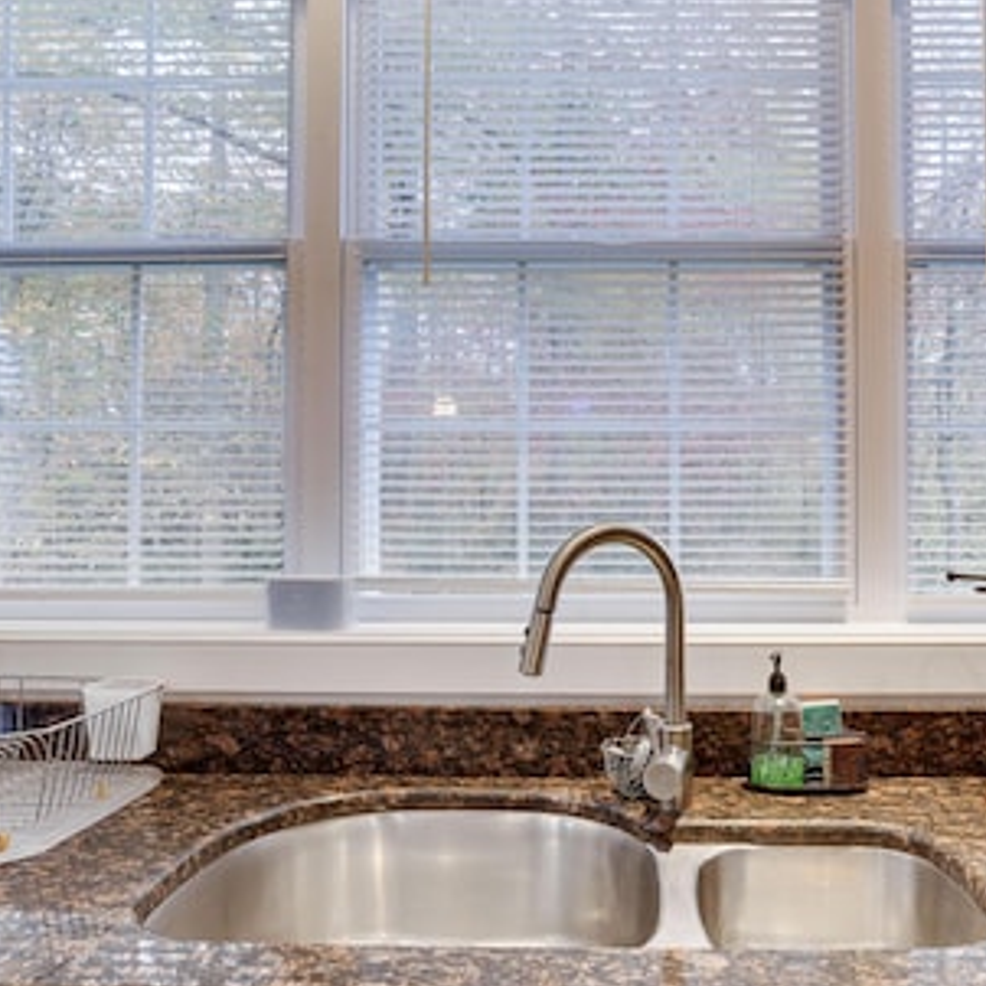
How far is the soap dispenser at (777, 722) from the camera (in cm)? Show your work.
Edge pixels: (777, 653), (777, 791)
Physical size ≈ 19.6 cm
Apparent size = 791 - 653 = 138 px
Focal length ≈ 1010 px
Distance = focal length · physical size / apparent size = 1010 · 19.6 / 138 = 143.4 cm
